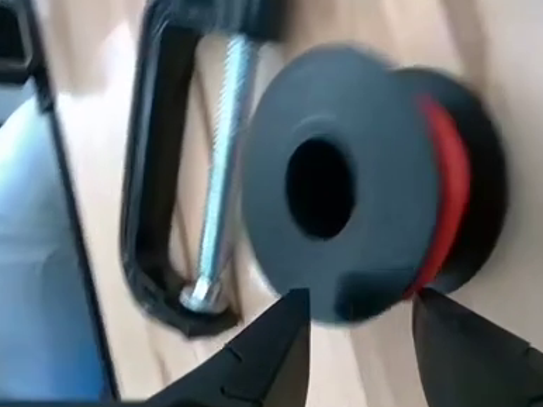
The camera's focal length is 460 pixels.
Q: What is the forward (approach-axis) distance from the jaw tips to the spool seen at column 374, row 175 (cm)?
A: 0.6
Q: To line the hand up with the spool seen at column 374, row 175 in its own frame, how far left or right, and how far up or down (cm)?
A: 0.2 to the right, then 3.0 up
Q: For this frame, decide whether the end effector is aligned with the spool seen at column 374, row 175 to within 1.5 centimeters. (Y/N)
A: N.
